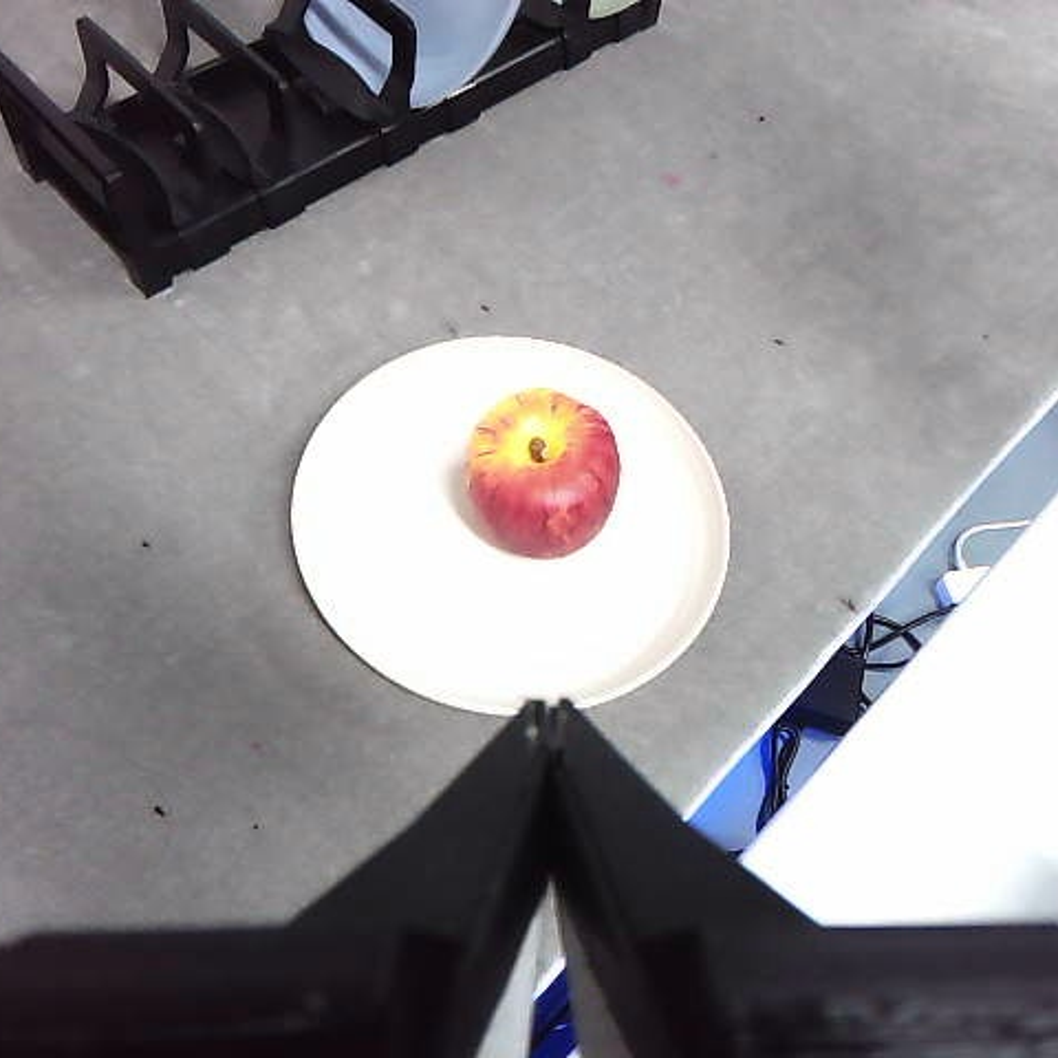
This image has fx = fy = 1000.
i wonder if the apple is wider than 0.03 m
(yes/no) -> Yes
